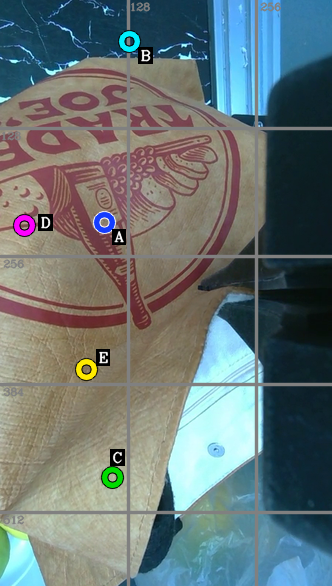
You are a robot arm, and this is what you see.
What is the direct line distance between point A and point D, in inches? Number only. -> 1.5
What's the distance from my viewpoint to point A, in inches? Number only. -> 6.4
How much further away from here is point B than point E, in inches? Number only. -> 7.3
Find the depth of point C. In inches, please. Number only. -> 4.3
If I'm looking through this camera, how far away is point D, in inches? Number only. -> 6.0
